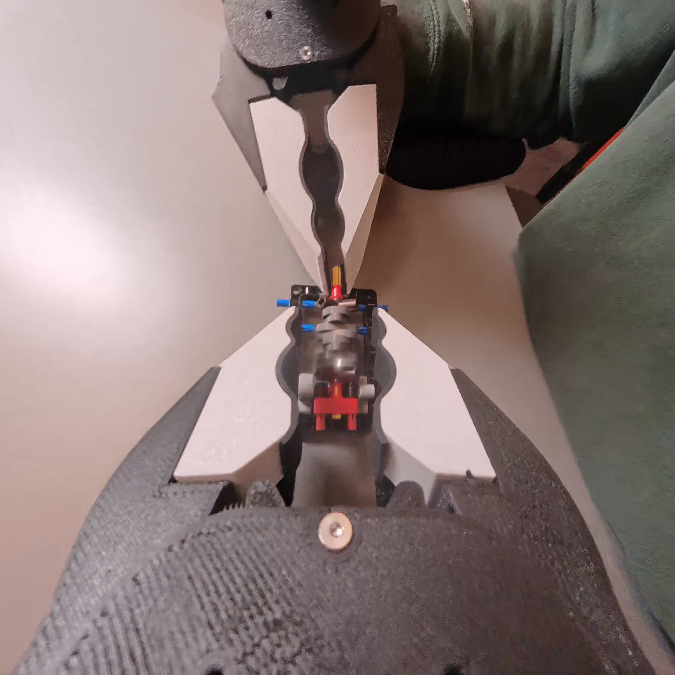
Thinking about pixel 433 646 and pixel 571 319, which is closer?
pixel 433 646

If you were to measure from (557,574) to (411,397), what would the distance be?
0.146ft

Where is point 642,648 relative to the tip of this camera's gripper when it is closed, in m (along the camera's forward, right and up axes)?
(0.001, 0.165, -0.183)

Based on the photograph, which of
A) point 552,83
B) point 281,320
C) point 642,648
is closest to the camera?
point 281,320

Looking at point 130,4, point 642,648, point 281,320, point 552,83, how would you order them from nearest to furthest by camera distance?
point 281,320 < point 642,648 < point 552,83 < point 130,4

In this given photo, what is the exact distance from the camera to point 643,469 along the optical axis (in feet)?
0.524

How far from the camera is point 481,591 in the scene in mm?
43

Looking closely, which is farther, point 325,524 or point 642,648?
point 642,648

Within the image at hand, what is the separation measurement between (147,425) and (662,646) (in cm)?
30.4

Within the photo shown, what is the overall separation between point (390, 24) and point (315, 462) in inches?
8.80

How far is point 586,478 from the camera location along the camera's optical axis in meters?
0.185

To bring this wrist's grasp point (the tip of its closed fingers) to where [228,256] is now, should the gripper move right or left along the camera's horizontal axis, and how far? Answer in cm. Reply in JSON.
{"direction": "left", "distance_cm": 7.5}

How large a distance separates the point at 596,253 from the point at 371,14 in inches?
7.29

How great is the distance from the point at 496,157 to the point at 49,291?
1.242ft

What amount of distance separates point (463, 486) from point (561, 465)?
0.593 ft

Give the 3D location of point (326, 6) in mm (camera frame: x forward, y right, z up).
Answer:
(130, -5, 152)

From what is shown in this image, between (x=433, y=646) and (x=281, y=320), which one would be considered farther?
(x=281, y=320)

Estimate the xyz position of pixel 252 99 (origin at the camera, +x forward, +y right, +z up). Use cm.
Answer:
(14.2, -4.3, 11.9)

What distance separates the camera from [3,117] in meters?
0.201

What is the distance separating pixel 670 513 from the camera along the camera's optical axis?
0.149 meters

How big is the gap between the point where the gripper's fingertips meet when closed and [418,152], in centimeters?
20.0

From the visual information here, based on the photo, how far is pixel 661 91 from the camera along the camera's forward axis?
18.2cm

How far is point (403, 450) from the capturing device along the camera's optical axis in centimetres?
6.8

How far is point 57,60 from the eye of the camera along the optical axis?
0.233 m

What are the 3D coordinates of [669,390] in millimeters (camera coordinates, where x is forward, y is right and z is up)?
(151, 177, -28)

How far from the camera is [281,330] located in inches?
4.41

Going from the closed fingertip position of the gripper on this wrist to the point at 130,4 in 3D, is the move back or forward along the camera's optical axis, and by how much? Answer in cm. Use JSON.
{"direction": "forward", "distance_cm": 13.0}
